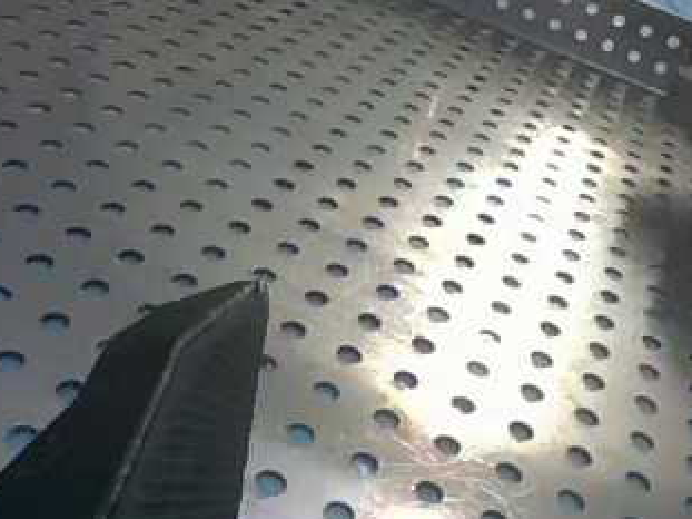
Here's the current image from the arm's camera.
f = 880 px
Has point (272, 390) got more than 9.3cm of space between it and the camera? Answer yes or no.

Yes

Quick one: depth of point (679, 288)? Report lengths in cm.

That's 27.1cm.

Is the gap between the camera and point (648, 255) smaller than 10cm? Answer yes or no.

No

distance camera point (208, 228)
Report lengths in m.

Close to 0.232m.

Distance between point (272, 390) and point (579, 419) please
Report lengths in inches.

Just about 3.0in.

